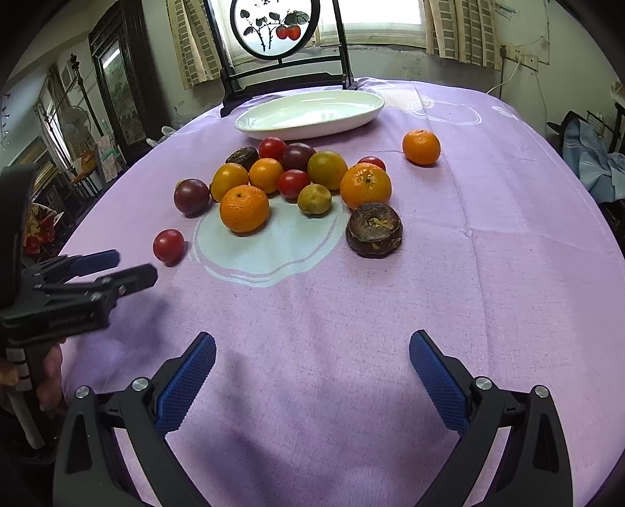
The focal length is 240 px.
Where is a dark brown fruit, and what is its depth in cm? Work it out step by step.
Position in the image: (374, 229)
Edges: (345, 230), (402, 230)
Size in pixels = 402 − 345 = 57 px
True size ≈ 4.0 cm
Distance = focal length × true size ÷ size in pixels = 240 × 4.0 ÷ 57 = 16.8 cm
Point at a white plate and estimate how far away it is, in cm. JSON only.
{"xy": [307, 115], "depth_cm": 38.1}
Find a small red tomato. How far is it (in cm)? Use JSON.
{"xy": [168, 247], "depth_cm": 18.7}
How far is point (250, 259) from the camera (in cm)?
18.5
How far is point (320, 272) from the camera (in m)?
0.167
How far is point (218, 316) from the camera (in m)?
0.156
